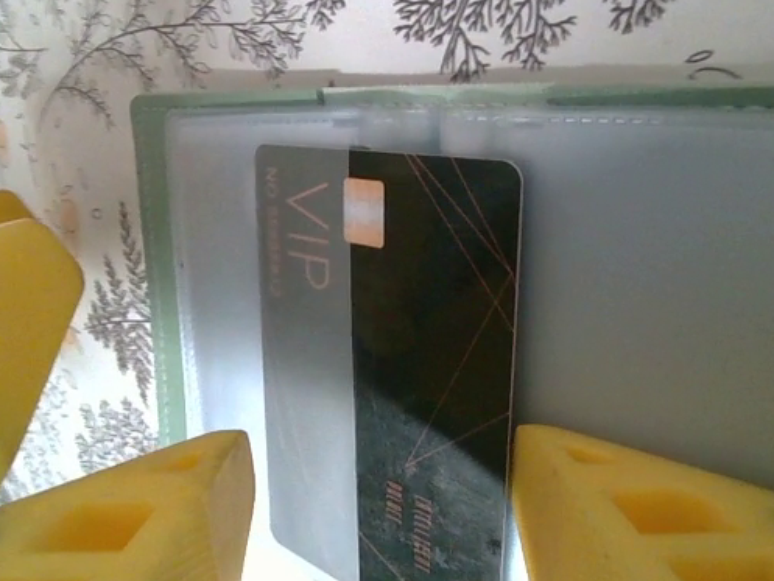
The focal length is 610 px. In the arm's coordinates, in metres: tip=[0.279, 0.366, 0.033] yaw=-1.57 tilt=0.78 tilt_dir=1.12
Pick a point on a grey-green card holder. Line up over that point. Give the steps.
Grey-green card holder: pixel (682, 318)
Spot straight below the gripper: (425, 431)
Error right in the picture: about 0.037 m
Error up in the picture: about 0.025 m
Picture right, in the arm's axes = (cos(yaw), sin(yaw)) = (cos(-1.57), sin(-1.57)) = (0.001, -1.000)
Picture up, in the arm's axes = (-sin(yaw), cos(yaw)) = (1.000, 0.001)
Move = error right * picture right + error up * picture up = 0.037 * (0.001, -1.000) + 0.025 * (1.000, 0.001) = (0.025, -0.037) m
Target = tip + move = (0.279, 0.366) + (0.025, -0.037) = (0.304, 0.329) m
Length of the move = sqrt(0.025^2 + (-0.037)^2) = 0.045 m
Lined up to begin with (within 0.02 m)? 0.045 >= 0.02, so no
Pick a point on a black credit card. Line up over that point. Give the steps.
Black credit card: pixel (421, 301)
Spot straight below the gripper: (425, 431)
Error right in the picture: about 0.000 m
Error up in the picture: about 0.022 m
Picture right, in the arm's axes = (cos(yaw), sin(yaw)) = (cos(-1.57), sin(-1.57)) = (0.001, -1.000)
Picture up, in the arm's axes = (-sin(yaw), cos(yaw)) = (1.000, 0.001)
Move = error right * picture right + error up * picture up = 0.000 * (0.001, -1.000) + 0.022 * (1.000, 0.001) = (0.022, 0.000) m
Target = tip + move = (0.279, 0.366) + (0.022, 0.000) = (0.301, 0.366) m
Length of the move = sqrt(0.022^2 + 0.000^2) = 0.022 m
Lined up to begin with (within 0.02 m)? 0.022 >= 0.02, so no
